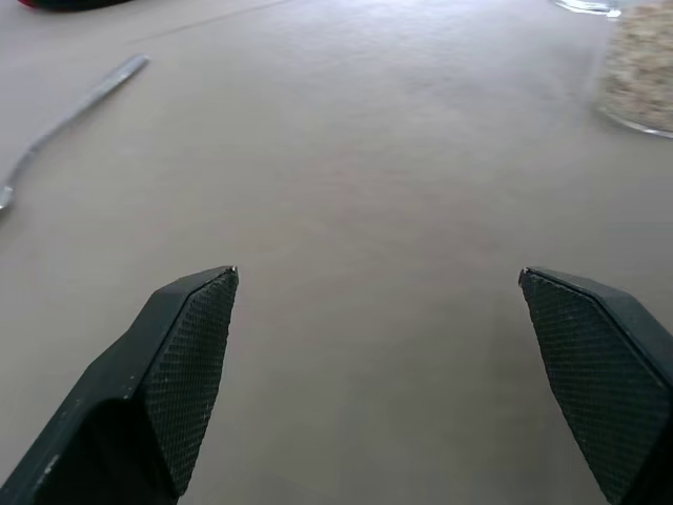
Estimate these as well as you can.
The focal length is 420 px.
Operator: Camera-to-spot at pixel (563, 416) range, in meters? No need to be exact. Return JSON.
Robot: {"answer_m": 0.08}
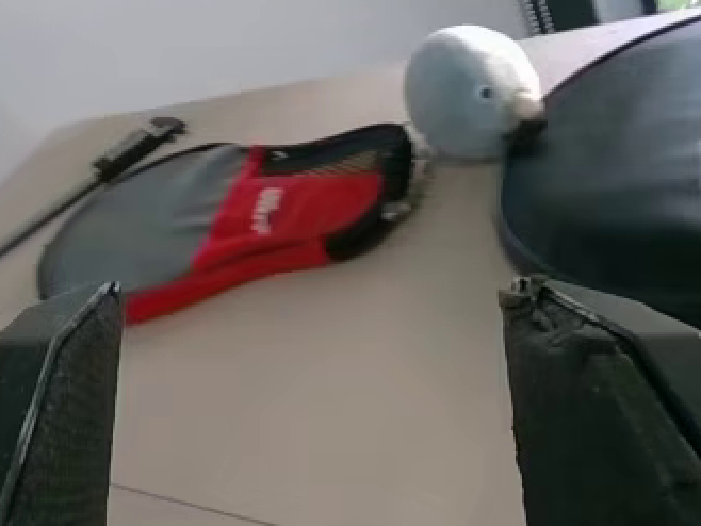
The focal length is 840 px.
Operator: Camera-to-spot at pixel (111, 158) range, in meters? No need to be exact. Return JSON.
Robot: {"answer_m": 0.68}
